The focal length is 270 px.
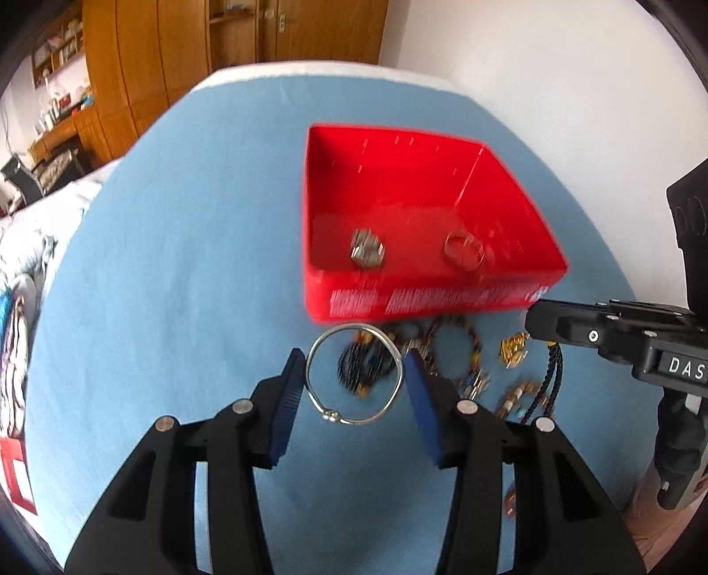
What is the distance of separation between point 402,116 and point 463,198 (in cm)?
26.5

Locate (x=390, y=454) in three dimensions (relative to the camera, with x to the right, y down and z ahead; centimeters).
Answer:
(2.4, 10.9, 15.8)

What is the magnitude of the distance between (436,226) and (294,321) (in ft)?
0.59

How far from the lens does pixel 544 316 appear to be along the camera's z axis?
0.357 feet

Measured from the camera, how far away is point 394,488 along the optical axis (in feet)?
0.47

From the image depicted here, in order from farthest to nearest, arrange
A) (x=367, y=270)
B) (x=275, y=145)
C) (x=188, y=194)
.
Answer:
(x=275, y=145) > (x=188, y=194) > (x=367, y=270)

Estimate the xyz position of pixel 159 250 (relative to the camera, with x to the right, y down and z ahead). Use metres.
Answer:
(-0.198, -0.042, 0.224)

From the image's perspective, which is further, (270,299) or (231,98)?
(231,98)

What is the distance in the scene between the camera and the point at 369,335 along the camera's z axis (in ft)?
0.66

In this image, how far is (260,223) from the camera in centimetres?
25.3

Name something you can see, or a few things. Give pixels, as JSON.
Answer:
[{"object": "thin silver bangle", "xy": [354, 374]}]

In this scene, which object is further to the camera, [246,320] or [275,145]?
[275,145]

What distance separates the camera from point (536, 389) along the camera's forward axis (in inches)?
7.40

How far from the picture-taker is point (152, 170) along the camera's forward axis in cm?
29.7

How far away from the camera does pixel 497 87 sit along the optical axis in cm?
65.1

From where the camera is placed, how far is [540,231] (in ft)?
0.78

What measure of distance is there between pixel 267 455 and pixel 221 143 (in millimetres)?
432

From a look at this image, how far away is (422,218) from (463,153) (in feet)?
0.43
